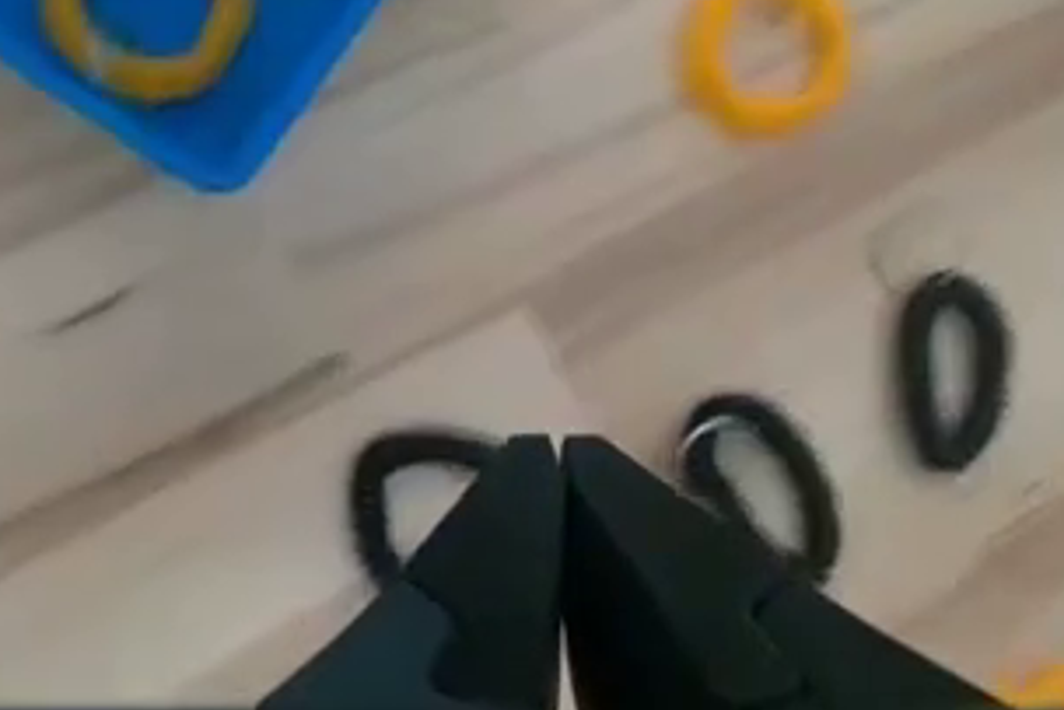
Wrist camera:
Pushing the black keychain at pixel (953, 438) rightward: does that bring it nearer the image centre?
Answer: no
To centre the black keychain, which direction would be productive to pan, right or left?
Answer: right
